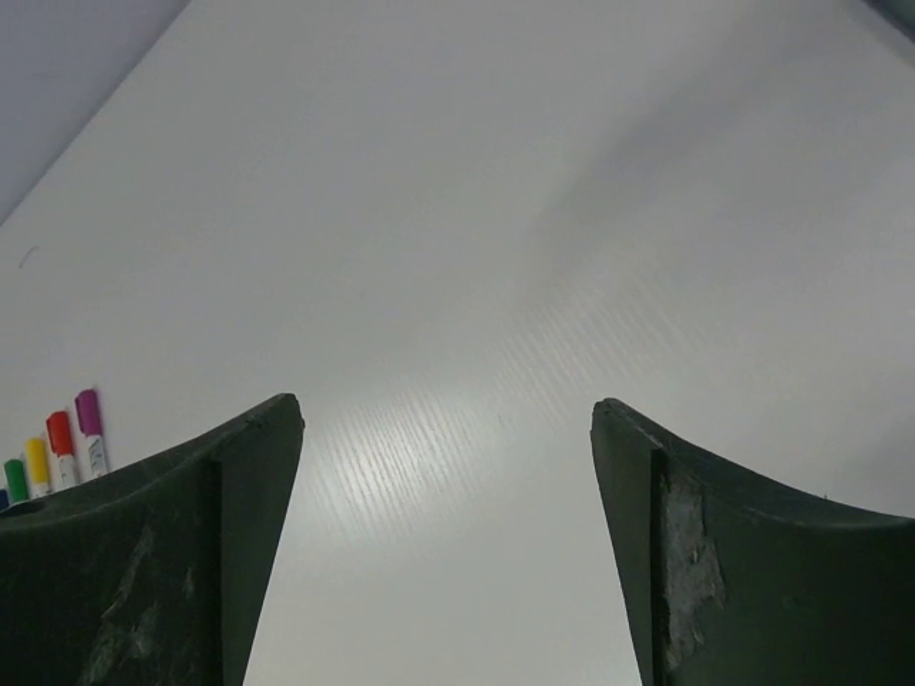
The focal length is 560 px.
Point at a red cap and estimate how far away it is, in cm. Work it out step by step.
Location: (59, 422)
Edges: (55, 412), (63, 453)
Span in the image = √((63 − 55)² + (453 − 412)²) = 42 px
Real span ≈ 3.7 cm
Depth = focal length × real span / span in the image = 560 × 3.7 / 42 = 49.3 cm
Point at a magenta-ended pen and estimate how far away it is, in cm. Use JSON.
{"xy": [87, 400], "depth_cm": 46.1}
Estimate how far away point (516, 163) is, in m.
0.320
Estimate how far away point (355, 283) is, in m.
0.360
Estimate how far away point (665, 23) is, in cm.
29.3
